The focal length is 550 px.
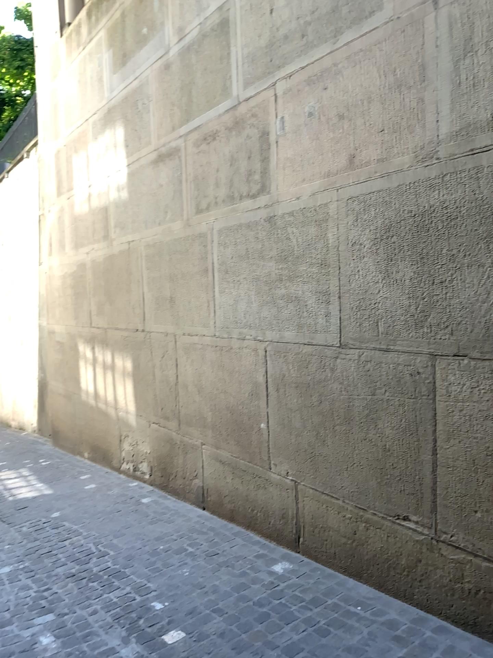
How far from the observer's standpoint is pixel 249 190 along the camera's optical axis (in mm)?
3781

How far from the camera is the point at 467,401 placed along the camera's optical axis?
249 cm

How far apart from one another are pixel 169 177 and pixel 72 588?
3.25 m

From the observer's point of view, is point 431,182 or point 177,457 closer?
point 431,182

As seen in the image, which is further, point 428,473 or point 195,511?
point 195,511

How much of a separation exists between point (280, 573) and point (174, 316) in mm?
2322

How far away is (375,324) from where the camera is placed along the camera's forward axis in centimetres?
292

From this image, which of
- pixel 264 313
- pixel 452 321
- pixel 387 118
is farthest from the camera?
pixel 264 313

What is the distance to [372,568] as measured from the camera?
3.03 metres

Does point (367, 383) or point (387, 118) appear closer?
point (387, 118)

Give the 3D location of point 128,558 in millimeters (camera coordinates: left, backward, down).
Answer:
(824, -3793, 1594)

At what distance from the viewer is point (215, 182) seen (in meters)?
4.14

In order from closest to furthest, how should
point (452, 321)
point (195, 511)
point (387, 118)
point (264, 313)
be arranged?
point (452, 321)
point (387, 118)
point (264, 313)
point (195, 511)

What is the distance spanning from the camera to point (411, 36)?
2619 millimetres

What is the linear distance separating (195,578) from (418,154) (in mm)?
2735

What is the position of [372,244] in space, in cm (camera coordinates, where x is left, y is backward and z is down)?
(-66, -289, -44)

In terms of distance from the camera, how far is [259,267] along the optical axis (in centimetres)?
372

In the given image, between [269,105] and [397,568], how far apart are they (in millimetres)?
2856

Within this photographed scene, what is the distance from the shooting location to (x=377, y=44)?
2795mm

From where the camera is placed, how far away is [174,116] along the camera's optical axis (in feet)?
15.2

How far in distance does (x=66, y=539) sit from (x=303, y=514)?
6.45 ft

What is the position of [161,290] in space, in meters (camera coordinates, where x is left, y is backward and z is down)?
(0.78, -4.98, -0.33)

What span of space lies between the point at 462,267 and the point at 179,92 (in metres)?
3.08
